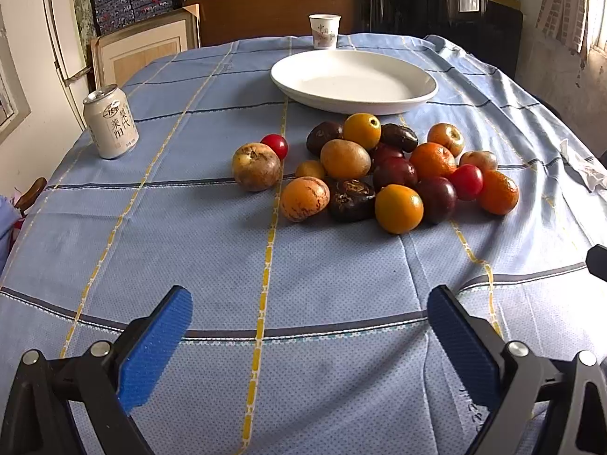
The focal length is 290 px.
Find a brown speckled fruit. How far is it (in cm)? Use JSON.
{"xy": [303, 197], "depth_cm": 21.9}
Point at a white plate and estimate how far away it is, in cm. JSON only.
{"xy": [332, 81], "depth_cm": 44.6}
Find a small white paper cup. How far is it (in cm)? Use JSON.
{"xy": [324, 26], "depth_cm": 55.9}
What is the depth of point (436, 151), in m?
0.25
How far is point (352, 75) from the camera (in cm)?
46.5
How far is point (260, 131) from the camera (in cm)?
34.6
